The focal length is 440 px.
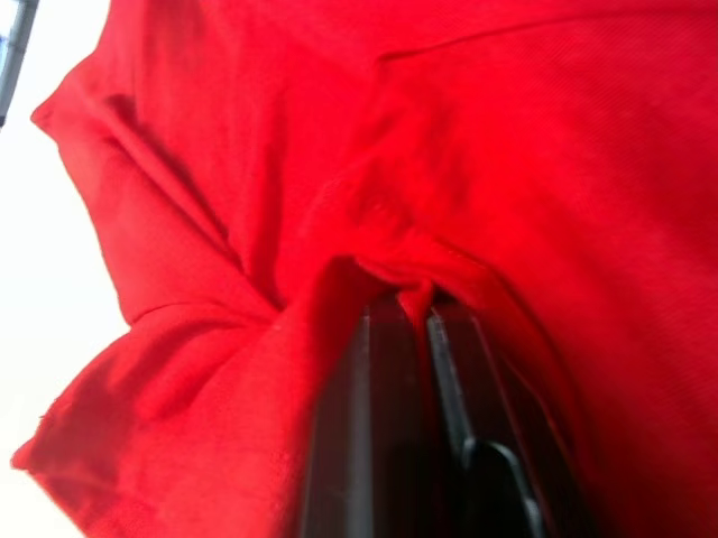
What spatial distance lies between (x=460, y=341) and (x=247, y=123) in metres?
0.085

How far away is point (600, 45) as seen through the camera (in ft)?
0.258

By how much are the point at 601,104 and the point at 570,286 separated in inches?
1.32

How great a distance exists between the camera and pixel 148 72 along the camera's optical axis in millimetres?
150

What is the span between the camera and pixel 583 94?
81mm

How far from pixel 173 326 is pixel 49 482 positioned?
2.07 inches

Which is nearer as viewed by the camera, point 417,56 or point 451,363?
point 451,363

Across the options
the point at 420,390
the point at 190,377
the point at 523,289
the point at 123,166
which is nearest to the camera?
the point at 420,390

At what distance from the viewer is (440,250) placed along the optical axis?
0.290 ft

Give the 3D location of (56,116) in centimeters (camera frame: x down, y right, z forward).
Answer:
(-6.4, -12.8, 18.4)

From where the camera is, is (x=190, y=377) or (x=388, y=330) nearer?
(x=388, y=330)

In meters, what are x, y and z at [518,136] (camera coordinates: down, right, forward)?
(-0.026, 0.032, 0.087)

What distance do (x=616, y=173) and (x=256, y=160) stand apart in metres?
0.082

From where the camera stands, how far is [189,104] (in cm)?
13.8

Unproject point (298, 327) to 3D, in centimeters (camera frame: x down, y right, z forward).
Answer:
(1.1, -1.1, 7.9)

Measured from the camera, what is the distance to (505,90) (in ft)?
0.287

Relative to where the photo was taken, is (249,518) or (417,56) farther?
(417,56)

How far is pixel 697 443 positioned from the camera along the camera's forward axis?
0.066 metres

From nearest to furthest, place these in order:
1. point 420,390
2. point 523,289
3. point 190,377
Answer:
point 420,390
point 523,289
point 190,377

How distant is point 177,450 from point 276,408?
0.042m

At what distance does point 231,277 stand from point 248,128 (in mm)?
41

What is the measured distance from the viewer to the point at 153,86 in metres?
0.147

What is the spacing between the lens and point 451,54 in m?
0.092
